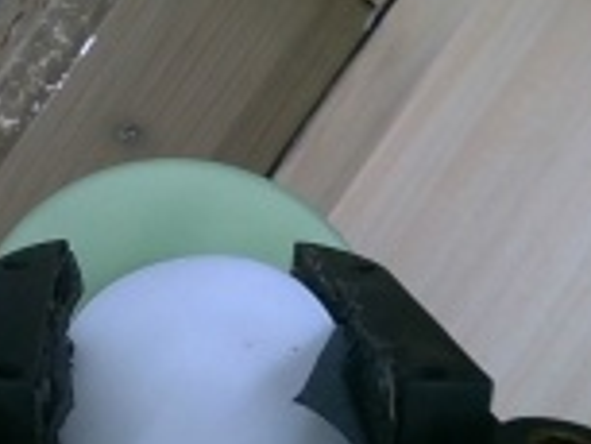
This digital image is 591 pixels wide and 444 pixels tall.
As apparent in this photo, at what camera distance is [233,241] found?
164 mm

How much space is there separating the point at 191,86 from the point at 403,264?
14.2 cm

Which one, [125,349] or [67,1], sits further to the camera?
[67,1]

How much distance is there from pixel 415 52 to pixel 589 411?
19.9cm

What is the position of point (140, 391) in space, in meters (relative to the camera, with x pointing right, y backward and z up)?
(-0.017, -0.092, -0.019)

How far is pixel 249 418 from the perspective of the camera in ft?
0.298

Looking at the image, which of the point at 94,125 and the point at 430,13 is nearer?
the point at 94,125

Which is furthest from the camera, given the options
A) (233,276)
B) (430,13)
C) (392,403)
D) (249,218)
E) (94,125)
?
(430,13)

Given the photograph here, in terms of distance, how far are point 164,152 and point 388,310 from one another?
354 mm

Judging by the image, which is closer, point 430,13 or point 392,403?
point 392,403

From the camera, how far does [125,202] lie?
0.161 metres

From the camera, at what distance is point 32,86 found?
43.2 cm

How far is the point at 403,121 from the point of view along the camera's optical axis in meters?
0.456

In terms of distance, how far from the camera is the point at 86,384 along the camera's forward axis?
9.5 cm

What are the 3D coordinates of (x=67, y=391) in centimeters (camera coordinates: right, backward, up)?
(-2.6, -9.1, -1.9)

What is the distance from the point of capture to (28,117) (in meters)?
0.431

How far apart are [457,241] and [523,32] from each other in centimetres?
11.3

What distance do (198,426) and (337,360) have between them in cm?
1.7

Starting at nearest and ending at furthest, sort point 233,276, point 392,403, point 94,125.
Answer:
point 392,403, point 233,276, point 94,125

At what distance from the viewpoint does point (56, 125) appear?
43.2cm

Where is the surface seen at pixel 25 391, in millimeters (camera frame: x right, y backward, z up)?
(-25, -73, -16)

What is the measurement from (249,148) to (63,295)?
343 mm

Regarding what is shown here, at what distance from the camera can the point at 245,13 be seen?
0.453 meters
